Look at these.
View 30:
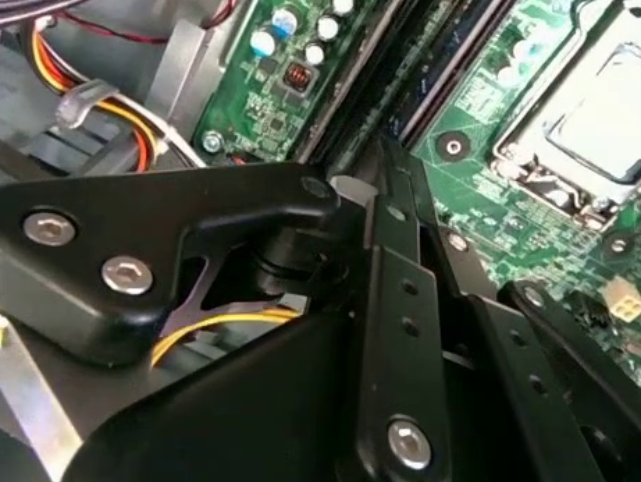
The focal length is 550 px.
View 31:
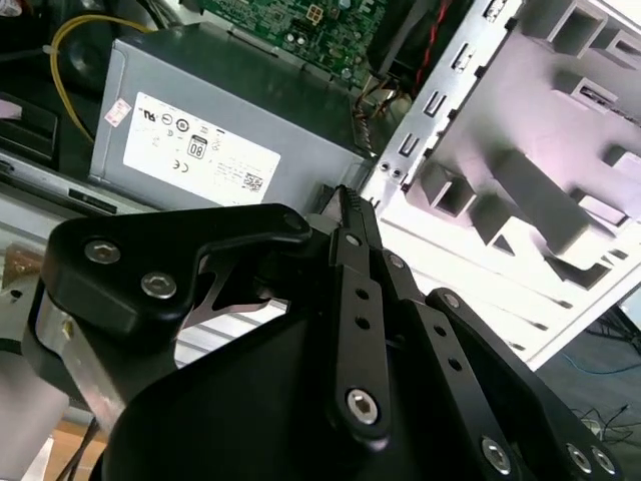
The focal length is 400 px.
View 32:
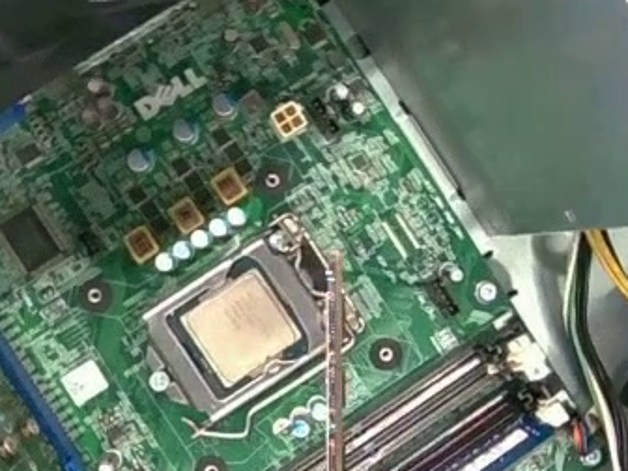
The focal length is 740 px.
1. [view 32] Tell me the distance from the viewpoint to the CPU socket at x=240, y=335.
25.9 cm
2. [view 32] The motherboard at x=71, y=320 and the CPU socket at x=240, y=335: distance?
6.0 cm
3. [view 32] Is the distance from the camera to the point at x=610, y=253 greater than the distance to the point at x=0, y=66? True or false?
true
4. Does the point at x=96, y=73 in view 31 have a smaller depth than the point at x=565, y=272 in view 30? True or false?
false
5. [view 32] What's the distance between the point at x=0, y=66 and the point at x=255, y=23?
10.2 cm
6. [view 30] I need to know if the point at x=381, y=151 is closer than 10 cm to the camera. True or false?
false
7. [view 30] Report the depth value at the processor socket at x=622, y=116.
16.9 cm
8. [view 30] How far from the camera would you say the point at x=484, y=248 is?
21.0 cm
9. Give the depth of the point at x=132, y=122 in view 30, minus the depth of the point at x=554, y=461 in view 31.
9.9 cm
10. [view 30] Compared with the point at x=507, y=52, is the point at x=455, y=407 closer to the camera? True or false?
true
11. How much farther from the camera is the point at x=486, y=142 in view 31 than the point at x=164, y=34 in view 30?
16.2 cm
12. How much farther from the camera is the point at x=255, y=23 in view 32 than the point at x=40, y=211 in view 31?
5.0 cm
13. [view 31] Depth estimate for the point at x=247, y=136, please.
20.7 cm
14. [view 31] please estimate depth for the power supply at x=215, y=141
20.8 cm
